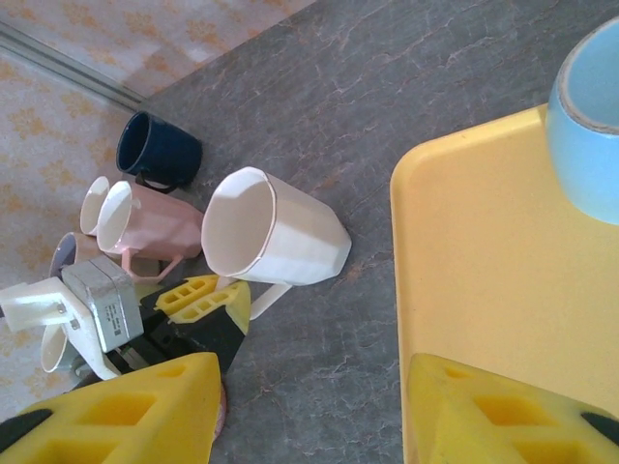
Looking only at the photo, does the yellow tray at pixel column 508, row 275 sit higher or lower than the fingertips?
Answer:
In the photo, the yellow tray at pixel column 508, row 275 appears higher than the fingertips.
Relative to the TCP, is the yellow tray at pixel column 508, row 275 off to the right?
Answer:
Yep.
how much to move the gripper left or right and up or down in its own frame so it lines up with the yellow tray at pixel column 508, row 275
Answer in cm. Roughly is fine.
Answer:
Shift 13 centimetres right and 7 centimetres down.
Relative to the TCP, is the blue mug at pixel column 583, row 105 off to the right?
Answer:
Yep.
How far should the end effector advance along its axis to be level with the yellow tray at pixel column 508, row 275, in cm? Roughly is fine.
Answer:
Still 15 centimetres.
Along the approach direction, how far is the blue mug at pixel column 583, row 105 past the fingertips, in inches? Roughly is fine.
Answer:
4 inches from the fingertips.
